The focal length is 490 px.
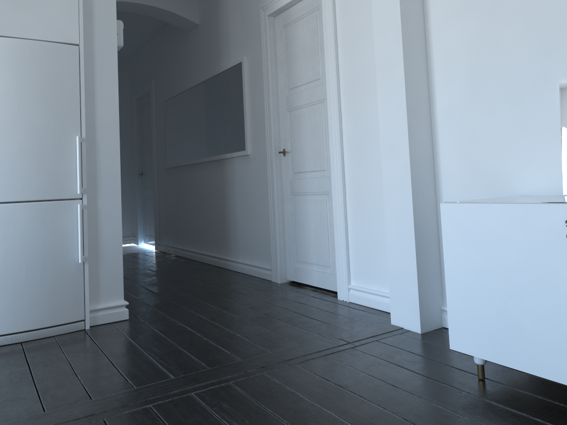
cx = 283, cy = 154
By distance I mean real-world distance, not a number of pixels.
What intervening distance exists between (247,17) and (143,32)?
2817 mm

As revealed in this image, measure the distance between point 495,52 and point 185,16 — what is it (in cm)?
396

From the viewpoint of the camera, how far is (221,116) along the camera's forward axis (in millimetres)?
5146

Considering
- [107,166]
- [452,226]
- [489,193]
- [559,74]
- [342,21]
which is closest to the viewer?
[452,226]

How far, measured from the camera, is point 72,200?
122 inches

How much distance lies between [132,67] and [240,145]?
4100 millimetres

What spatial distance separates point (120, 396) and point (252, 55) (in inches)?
129

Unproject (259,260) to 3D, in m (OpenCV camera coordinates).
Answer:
(-0.22, 0.99, 4.53)

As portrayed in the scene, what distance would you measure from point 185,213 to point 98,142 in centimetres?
296

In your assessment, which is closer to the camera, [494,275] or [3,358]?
[494,275]

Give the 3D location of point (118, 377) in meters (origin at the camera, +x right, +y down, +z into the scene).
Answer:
(-0.75, 1.02, 2.22)

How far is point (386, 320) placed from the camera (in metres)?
2.94

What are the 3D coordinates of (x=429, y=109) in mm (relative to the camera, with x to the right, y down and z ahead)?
(850, -262, 2829)

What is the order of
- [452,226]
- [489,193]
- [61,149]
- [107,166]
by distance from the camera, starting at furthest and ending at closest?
[107,166], [61,149], [489,193], [452,226]

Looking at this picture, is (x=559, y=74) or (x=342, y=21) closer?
(x=559, y=74)

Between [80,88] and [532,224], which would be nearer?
[532,224]

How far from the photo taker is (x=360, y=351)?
242 centimetres

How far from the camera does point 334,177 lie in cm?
354

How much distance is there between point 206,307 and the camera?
11.3ft

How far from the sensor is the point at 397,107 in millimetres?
2782

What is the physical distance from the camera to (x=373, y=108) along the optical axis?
3.23 m

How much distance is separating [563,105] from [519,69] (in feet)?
0.96

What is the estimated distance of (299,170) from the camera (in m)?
4.06
